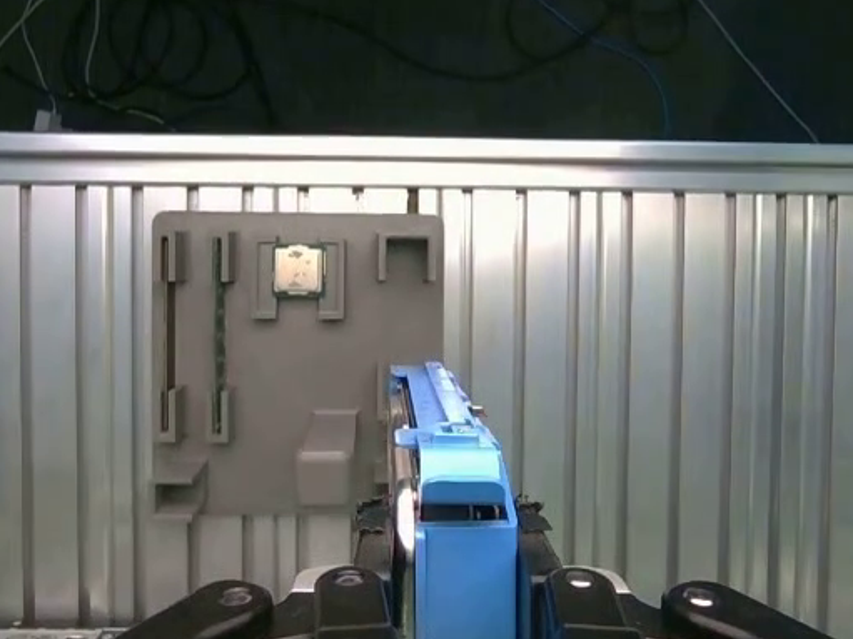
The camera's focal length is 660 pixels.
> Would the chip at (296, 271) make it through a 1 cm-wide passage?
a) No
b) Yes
a) No
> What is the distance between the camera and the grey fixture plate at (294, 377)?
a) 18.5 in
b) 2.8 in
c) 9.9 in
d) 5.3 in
a) 18.5 in
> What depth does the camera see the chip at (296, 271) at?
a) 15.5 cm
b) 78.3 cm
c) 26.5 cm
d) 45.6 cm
d) 45.6 cm
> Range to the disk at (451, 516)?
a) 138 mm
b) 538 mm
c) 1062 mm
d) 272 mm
a) 138 mm
